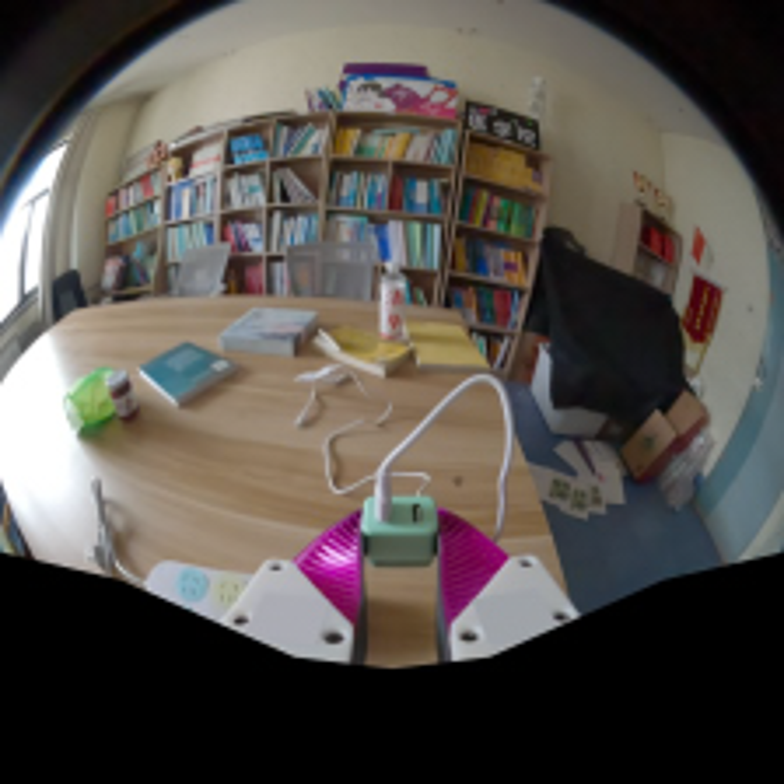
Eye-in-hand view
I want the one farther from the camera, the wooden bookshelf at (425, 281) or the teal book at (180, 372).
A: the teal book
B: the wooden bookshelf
B
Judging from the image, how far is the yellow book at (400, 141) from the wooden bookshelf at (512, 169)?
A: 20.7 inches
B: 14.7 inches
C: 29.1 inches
C
